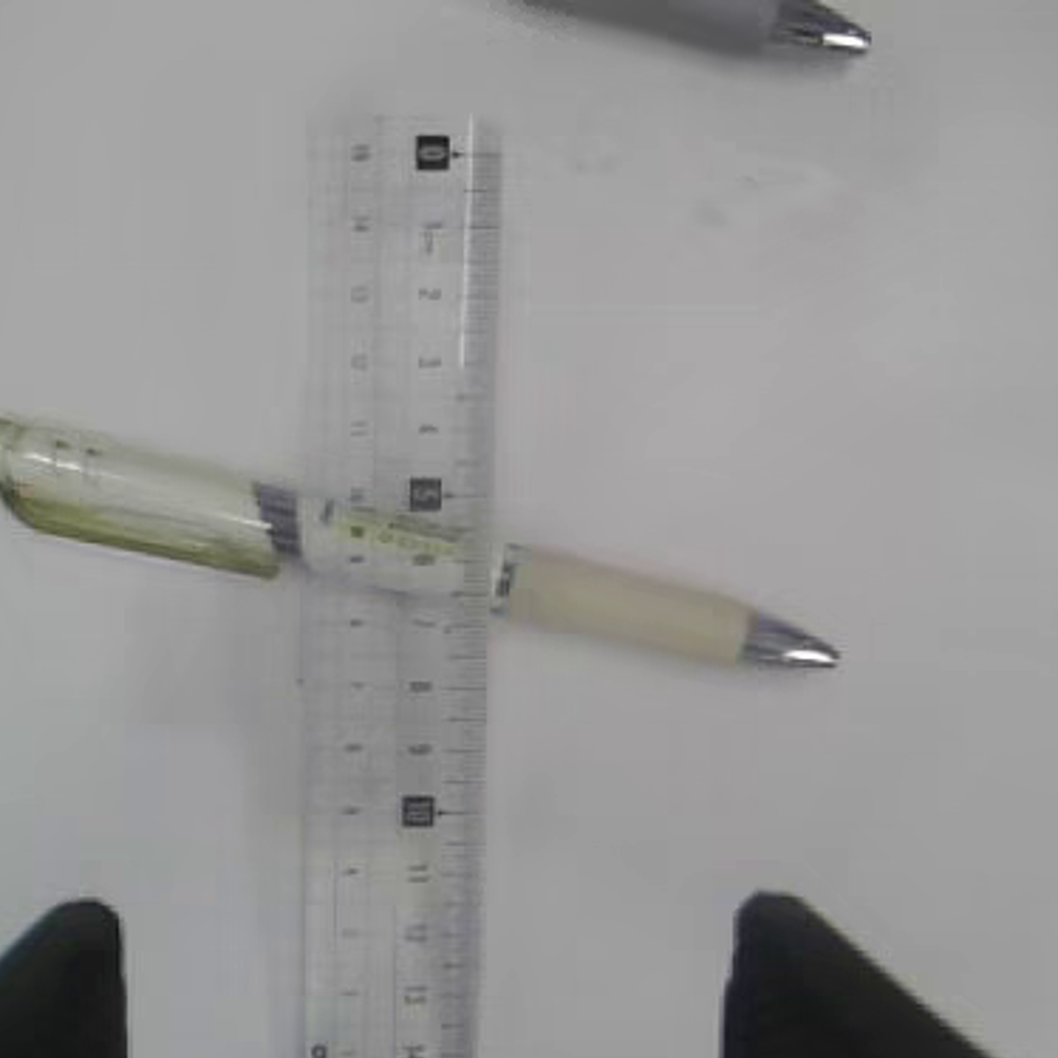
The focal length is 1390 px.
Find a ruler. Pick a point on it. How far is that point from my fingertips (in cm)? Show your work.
Where the fingertips would meet: at (426, 997), depth: about 12.0 cm
Ruler: at (405, 185), depth: about 21.0 cm
Forward = object depth - fingertip depth = 21.0 - 12.0 = 9.0 cm
Right of the fingertips: about -0.1 cm
Down from the fingertips: about -9.9 cm
Straight-line distance = sqrt(forward^2 + right^2 + down^2) = sqrt(9.0^2 + (-0.1)^2 + (-9.9)^2) = 13.4 cm
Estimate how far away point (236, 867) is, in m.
0.225
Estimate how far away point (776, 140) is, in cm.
22.5
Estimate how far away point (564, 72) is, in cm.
22.3
